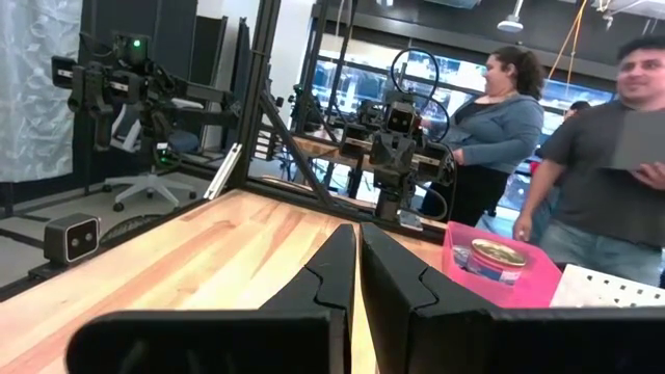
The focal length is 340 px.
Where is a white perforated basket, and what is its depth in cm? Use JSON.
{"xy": [629, 295], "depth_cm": 42.0}
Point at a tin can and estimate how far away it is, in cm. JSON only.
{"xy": [497, 263], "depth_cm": 51.7}
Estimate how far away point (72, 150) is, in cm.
231.5
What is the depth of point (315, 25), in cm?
402.2
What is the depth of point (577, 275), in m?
0.401
